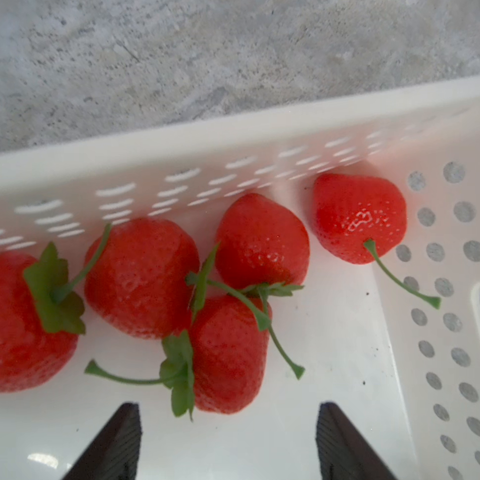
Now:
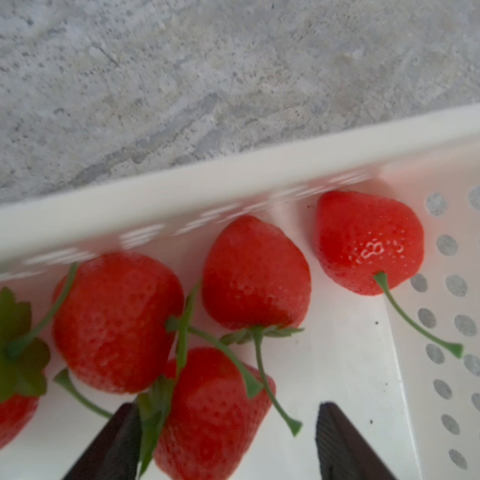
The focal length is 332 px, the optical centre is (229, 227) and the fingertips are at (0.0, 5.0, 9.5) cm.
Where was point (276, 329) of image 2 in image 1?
[280, 286]
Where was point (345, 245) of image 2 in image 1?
[338, 215]
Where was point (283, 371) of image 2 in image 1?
[285, 332]
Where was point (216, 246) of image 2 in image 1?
[226, 216]
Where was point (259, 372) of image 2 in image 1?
[267, 321]
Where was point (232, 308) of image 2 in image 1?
[243, 266]
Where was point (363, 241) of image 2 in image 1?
[354, 211]
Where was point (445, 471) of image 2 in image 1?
[430, 426]
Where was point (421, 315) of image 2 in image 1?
[406, 282]
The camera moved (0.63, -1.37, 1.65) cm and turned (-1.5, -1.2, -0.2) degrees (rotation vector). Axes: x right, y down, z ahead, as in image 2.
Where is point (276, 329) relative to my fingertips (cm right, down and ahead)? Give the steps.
Match in image 1: (280, 286)
Lens distortion: small
Without the rotation = (280, 286) rotated by (1.5, 1.2, 0.2) degrees = (287, 277)
Shift in y = 277 - 329 = -52 px
Pixels from centre = 277 - 227 = 50 px
Depth = (focal length · move down - pixels from centre · move ahead) / shift = (332 · (-1.37) - 50 · 1.65) / (-52) = (-454.84 - 82.5) / (-52) = -537.34 / (-52) = 10.3 cm
Right of the camera ≈ 1.5 cm
Down from the camera ≈ 3.0 cm
From the fingertips = (right, down, depth) - fingertips = (1.5, 3.0, 10.3) - (0.0, 5.0, 9.5) = (1.5, -2.0, 0.8) cm
Between the fingers? no
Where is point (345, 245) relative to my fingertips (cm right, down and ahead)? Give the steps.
Match in image 1: (338, 215)
Lens distortion: small
Without the rotation = (338, 215) rotated by (1.5, 1.2, 0.2) degrees = (346, 207)
Shift in y = 207 - 245 = -38 px
Pixels from centre = 207 - 227 = -20 px
Depth = (focal length · move down - pixels from centre · move ahead) / shift = (332 · (-1.37) - (-20) · 1.65) / (-38) = (-454.84 - (-33)) / (-38) = -421.84 / (-38) = 11.1 cm
Right of the camera = (x - centre x) · depth / focal length = (345 - 229) · 11.1 / 332 = 3.9 cm
Down from the camera = (y - centre y) · depth / focal length = (245 - 227) · 11.1 / 332 = 0.6 cm
From the fingertips = (right, down, depth) - fingertips = (3.9, 0.6, 11.1) - (0.0, 5.0, 9.5) = (3.9, -4.4, 1.6) cm
Between the fingers? no
